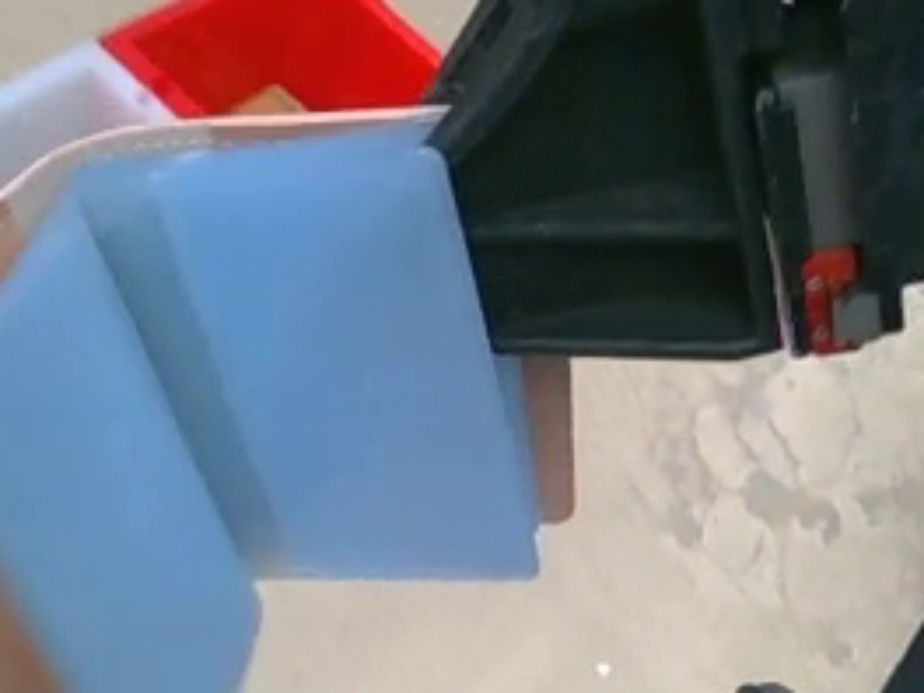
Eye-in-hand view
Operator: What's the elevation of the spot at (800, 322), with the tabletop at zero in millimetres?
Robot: 327
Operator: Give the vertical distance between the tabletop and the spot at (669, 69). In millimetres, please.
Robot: 347
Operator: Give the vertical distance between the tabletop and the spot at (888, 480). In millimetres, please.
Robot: 0
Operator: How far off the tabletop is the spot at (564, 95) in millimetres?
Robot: 338
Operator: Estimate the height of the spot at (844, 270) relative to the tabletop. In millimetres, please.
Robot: 337
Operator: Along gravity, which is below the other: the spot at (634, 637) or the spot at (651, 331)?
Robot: spot at (634, 637)
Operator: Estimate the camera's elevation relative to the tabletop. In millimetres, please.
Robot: 472
